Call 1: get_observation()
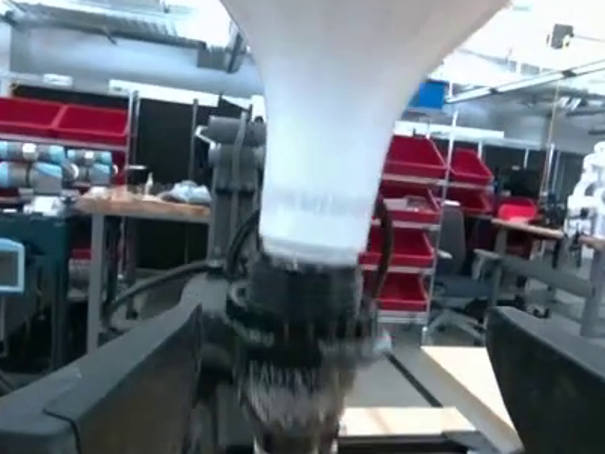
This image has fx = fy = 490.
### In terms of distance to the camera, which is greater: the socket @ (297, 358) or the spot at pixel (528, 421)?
The socket @ (297, 358), I'd say.

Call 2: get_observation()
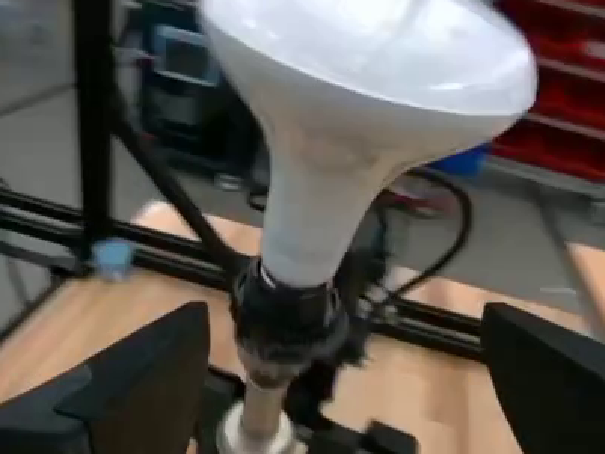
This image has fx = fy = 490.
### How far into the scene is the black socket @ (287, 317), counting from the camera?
Depth: 7.4 inches.

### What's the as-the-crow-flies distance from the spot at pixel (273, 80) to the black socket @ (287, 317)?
Somewhere around 3.8 inches.

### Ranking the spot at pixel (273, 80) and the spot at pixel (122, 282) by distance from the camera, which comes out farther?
The spot at pixel (122, 282) is deeper.

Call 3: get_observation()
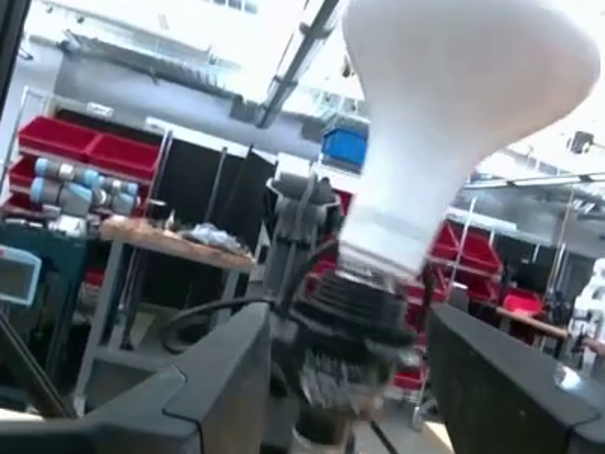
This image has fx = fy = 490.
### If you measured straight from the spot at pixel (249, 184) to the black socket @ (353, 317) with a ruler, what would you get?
It comes to 141.3 inches.

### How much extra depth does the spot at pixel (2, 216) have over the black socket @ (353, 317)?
Just about 74.8 inches.

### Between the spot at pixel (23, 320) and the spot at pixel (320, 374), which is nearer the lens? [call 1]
The spot at pixel (320, 374) is the nearer one.

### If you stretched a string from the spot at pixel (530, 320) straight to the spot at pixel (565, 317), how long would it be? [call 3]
I'd say 9.0 inches.

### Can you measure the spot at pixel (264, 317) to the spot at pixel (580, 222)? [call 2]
I get 126.6 inches.

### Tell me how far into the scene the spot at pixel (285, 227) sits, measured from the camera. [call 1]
Estimated at 5.3 inches.

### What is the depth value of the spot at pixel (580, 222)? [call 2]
Estimated at 115.2 inches.

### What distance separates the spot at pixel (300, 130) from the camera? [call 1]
5.1 inches from the camera.

